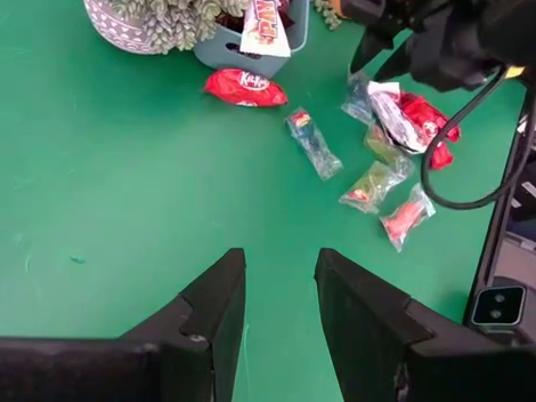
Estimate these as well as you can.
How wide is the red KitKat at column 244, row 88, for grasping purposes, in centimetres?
About 3.0 cm.
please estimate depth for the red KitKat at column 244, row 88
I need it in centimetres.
The camera is 33.5 cm from the red KitKat at column 244, row 88.
